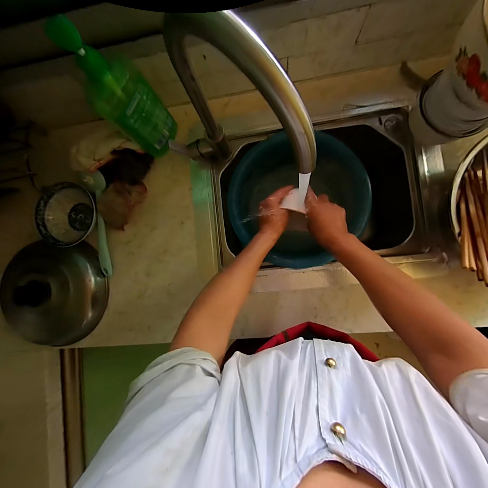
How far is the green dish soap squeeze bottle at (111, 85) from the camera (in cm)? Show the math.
Edge pixels: (45, 21), (169, 145)
True span ≈ 33.1 cm
Apparent span = √((169 − 45)² + (145 − 21)²) = 175 px
Focal length ≈ 210 px
Distance from the camera = focal length × true span / apparent span = 210 × 33.1 / 175 = 39.7 cm
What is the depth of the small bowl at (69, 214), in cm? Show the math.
Edge pixels: (65, 181), (65, 246)
True span ≈ 15.8 cm
Apparent span = 246 − 181 = 65 px
Distance from the camera = focal length × true span / apparent span = 210 × 15.8 / 65 = 51.0 cm
